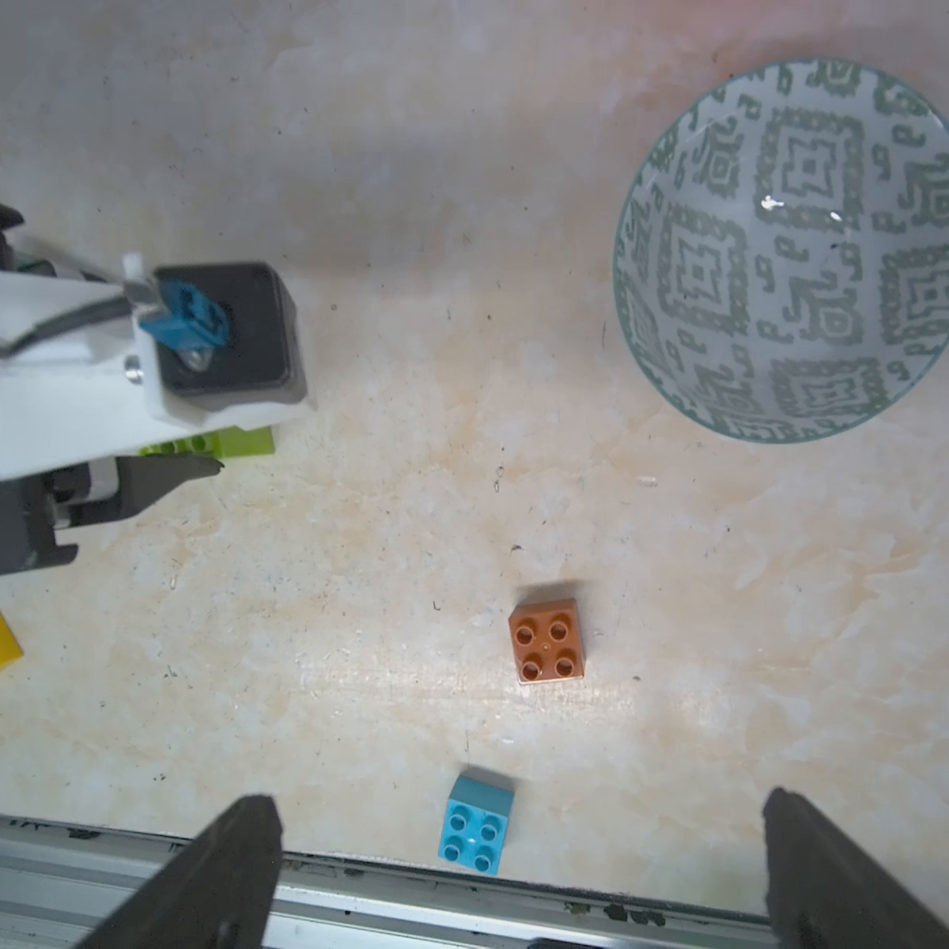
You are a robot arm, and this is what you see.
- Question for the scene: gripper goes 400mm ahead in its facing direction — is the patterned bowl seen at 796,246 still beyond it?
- no
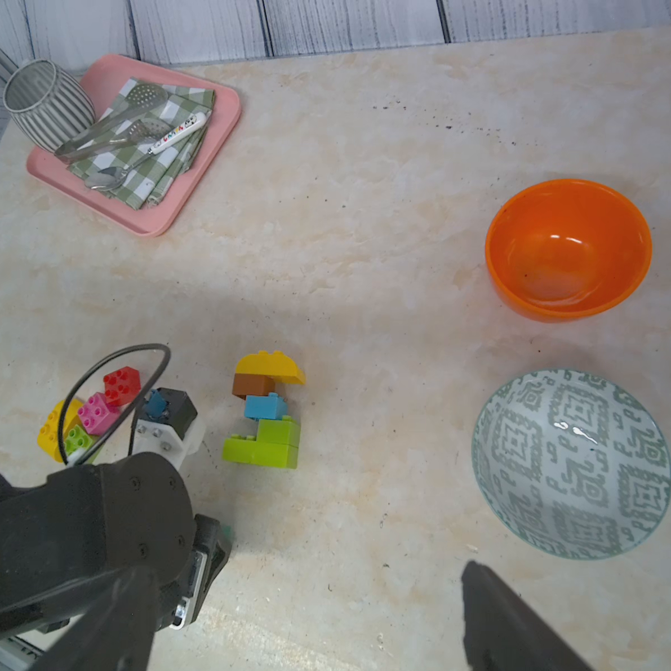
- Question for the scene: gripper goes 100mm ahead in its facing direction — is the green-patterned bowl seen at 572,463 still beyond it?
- yes
